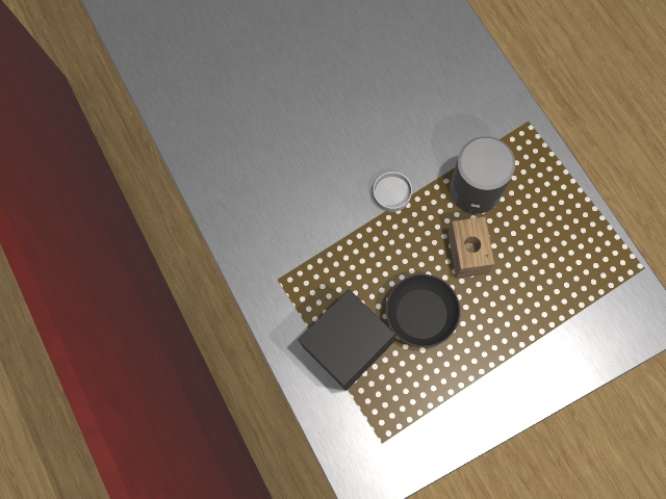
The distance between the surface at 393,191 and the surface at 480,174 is 0.151m.
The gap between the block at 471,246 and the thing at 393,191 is 0.070m.
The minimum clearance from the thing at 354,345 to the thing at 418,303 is 0.004m.
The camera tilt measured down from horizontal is 75 degrees.
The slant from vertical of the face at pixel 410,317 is 90 degrees.
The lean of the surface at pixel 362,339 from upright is 90 degrees.
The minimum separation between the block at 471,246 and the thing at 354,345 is 0.125m.
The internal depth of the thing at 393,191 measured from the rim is 0.014m.
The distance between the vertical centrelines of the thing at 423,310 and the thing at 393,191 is 0.180m.
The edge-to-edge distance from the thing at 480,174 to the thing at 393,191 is 0.054m.
